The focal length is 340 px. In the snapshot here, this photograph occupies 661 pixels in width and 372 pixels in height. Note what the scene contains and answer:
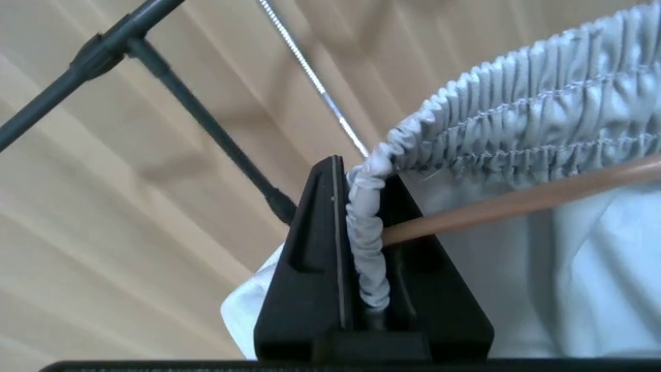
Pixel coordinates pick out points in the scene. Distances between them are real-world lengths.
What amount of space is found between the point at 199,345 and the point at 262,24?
804 mm

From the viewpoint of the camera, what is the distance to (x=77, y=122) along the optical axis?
562mm

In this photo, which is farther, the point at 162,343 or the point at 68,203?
the point at 162,343

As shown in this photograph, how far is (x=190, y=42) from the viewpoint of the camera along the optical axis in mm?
550

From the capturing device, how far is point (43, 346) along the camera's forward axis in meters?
0.796

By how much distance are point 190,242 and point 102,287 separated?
0.236 meters

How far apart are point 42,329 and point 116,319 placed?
16.1cm

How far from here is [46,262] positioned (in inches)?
26.99

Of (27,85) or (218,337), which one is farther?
(218,337)

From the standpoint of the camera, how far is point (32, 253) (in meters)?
0.671

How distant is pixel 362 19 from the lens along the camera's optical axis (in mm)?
577

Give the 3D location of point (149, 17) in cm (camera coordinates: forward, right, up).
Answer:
(38.0, -20.5, 19.2)

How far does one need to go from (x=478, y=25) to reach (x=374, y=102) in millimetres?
233

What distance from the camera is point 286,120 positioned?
63.5 centimetres

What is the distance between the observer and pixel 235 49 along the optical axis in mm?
559

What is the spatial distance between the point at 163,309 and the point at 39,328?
0.278m

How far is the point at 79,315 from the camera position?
0.768 metres

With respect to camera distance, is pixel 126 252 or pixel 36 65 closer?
pixel 36 65

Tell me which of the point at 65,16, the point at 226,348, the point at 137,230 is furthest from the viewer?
the point at 226,348

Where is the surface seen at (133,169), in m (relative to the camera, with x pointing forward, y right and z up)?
(0.623, -0.365, 0.026)

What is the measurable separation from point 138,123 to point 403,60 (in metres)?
0.489

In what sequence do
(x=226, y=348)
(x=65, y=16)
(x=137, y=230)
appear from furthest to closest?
(x=226, y=348) → (x=137, y=230) → (x=65, y=16)

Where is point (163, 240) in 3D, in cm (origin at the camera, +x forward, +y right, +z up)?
(70.0, -34.7, -11.9)
